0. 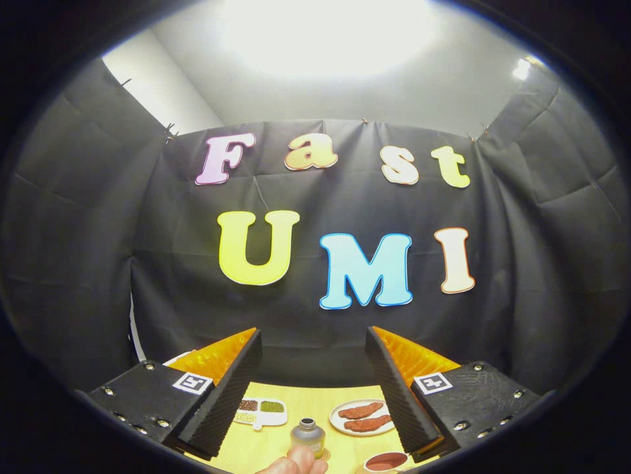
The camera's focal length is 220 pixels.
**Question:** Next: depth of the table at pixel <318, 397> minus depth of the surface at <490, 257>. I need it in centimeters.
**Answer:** Roughly -20.2 centimeters.

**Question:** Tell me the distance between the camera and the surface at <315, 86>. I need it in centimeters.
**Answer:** Roughly 168.1 centimeters.

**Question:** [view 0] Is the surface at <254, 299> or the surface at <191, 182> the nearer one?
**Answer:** The surface at <254, 299>.

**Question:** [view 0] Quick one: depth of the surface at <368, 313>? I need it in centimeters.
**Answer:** Roughly 67.8 centimeters.

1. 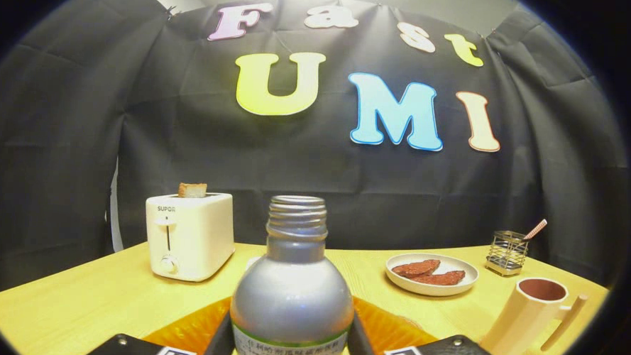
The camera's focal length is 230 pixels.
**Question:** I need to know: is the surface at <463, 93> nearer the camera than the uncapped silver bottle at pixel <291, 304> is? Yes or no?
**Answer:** No.

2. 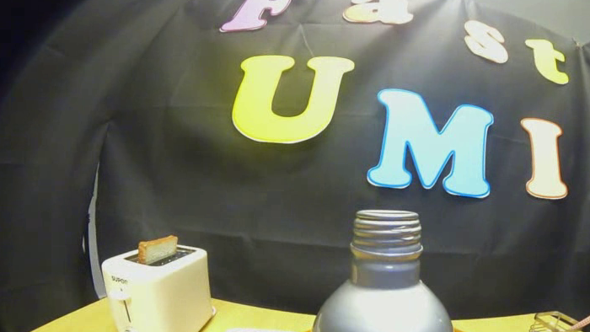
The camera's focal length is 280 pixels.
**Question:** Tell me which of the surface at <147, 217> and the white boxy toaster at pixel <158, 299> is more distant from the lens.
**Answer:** The surface at <147, 217>.

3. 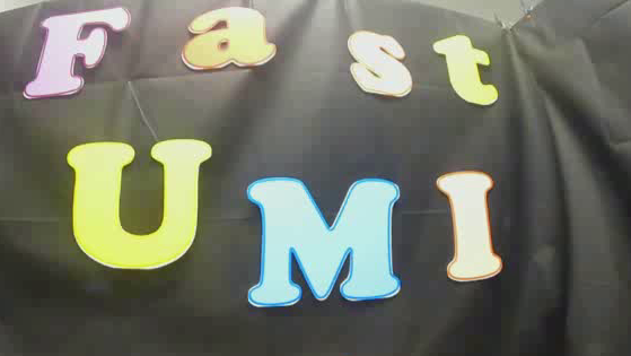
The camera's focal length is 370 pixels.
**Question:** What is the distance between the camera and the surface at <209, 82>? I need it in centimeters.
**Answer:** Roughly 81.1 centimeters.

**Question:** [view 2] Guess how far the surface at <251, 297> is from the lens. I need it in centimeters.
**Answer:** Roughly 61.9 centimeters.

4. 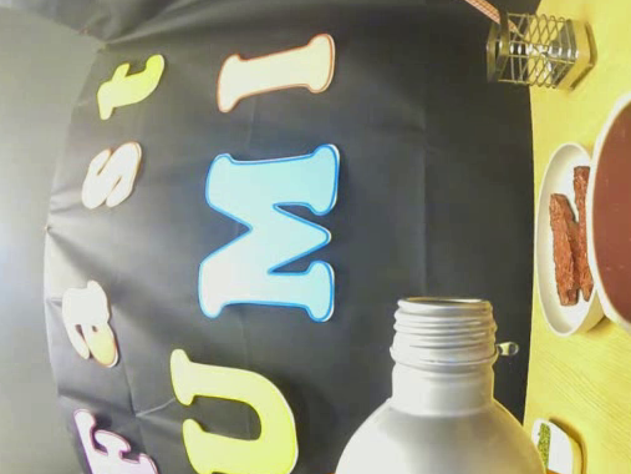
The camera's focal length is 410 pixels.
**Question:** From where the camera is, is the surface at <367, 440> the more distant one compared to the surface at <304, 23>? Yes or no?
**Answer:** No.

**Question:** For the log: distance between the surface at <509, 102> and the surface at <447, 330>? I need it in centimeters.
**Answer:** Roughly 69.4 centimeters.

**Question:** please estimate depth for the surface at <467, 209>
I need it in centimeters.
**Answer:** Roughly 64.1 centimeters.

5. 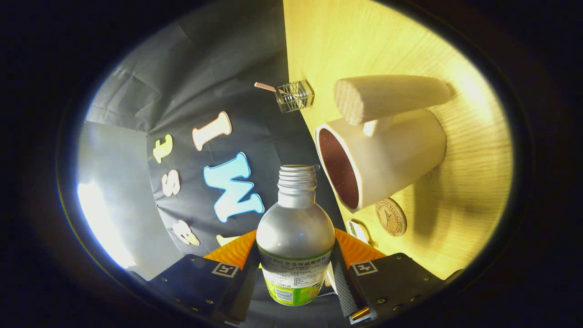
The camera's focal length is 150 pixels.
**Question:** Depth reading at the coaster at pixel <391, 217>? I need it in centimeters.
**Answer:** Roughly 20.4 centimeters.

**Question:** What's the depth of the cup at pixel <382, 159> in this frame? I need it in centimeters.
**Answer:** Roughly 7.3 centimeters.

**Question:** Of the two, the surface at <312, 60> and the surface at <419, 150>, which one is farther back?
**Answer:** The surface at <312, 60>.

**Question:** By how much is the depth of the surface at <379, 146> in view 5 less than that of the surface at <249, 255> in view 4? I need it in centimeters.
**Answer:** 69.1 centimeters.

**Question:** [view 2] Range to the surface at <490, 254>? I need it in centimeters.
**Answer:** Roughly 54.2 centimeters.

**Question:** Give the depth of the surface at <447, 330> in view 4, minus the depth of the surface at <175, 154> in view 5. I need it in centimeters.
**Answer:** -65.6 centimeters.

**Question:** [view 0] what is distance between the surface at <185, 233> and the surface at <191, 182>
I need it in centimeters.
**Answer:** Roughly 28.9 centimeters.

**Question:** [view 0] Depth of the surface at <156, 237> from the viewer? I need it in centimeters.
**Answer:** Roughly 75.8 centimeters.

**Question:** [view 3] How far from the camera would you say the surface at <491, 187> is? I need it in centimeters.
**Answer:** Roughly 90.3 centimeters.

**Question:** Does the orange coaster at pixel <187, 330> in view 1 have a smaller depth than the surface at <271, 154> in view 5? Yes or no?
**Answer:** Yes.

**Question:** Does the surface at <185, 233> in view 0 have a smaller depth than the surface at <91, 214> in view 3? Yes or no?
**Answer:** No.

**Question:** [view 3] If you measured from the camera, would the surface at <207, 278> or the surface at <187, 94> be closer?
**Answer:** The surface at <207, 278>.

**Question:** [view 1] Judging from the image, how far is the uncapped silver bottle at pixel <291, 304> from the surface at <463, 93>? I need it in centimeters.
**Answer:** Roughly 104.3 centimeters.

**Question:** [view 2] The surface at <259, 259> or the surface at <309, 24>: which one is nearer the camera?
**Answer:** The surface at <259, 259>.

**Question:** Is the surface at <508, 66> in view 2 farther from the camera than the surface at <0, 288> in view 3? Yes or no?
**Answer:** Yes.

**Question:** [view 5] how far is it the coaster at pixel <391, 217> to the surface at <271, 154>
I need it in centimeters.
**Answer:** Roughly 59.3 centimeters.

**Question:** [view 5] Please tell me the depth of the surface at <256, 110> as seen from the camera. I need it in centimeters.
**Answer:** Roughly 71.3 centimeters.

